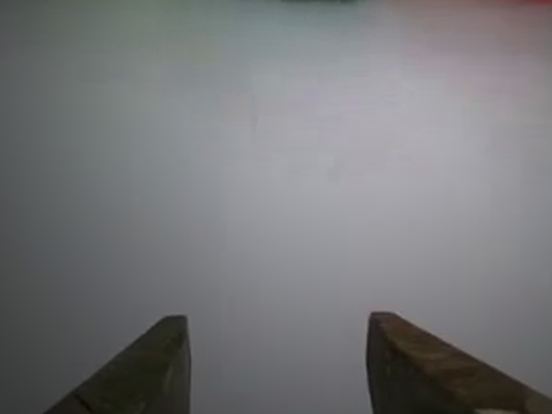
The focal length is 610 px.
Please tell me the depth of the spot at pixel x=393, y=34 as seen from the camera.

Estimated at 12 inches.

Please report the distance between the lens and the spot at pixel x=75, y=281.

The camera is 8 inches from the spot at pixel x=75, y=281.

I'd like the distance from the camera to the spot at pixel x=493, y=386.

Roughly 3 inches from the viewpoint.

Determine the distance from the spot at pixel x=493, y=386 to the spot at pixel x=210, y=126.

Around 8 inches, point to point.

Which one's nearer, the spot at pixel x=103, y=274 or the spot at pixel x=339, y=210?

I'd say the spot at pixel x=103, y=274.

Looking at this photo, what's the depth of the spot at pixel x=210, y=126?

Close to 10 inches.

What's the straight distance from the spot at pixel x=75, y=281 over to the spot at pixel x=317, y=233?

Close to 4 inches.

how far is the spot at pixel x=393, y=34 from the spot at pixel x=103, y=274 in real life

That's roughly 8 inches.

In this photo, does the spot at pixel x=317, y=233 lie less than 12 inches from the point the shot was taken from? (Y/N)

Y

